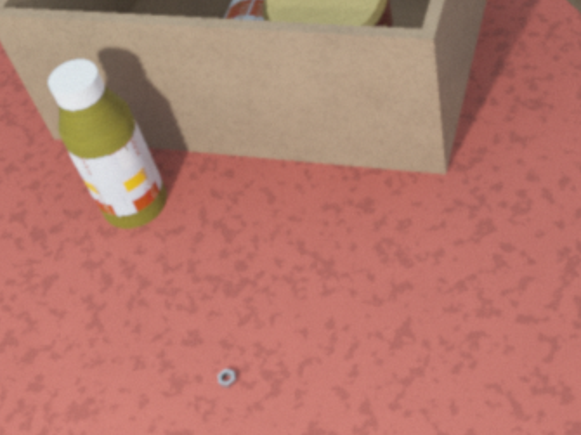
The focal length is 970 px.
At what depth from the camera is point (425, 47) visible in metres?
0.56

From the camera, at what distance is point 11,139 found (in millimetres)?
751

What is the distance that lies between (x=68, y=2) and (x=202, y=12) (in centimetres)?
11.8

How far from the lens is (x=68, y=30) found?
25.21 inches

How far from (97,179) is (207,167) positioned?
9.1cm

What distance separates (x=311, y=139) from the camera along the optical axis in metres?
0.66

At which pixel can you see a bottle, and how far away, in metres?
(106, 146), 0.611 metres

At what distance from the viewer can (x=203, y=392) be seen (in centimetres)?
58.0

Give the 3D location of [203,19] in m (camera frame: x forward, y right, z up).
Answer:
(0.607, -0.054, 0.123)

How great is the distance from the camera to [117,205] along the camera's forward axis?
653 mm

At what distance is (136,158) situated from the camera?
0.63 m

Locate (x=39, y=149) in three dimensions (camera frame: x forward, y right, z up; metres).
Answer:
(0.739, -0.189, 0.051)

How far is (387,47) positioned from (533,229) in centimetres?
15.0

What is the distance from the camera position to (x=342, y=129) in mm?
643
